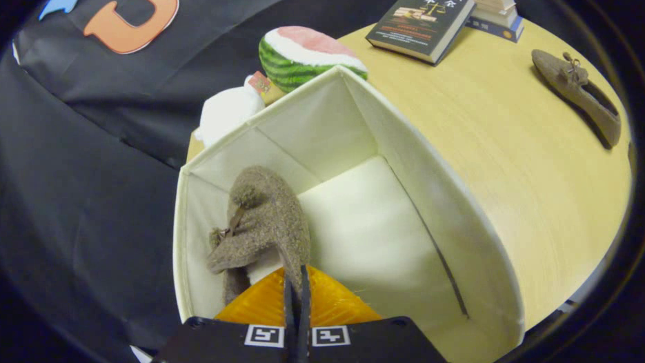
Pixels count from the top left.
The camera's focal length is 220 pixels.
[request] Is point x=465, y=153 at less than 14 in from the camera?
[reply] yes
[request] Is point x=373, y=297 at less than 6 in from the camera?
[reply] no
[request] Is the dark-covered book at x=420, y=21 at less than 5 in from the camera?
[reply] no
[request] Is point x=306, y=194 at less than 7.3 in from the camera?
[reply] no
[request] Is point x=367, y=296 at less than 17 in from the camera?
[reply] yes
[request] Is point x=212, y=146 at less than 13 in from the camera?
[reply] yes
